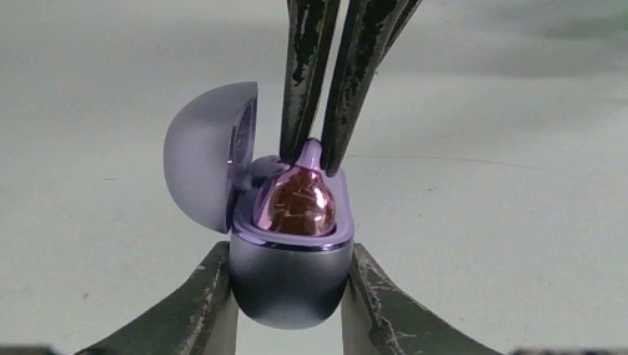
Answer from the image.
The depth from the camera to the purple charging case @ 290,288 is 0.114 metres.
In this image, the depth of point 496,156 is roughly 0.459 metres.
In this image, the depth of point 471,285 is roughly 0.411 metres.
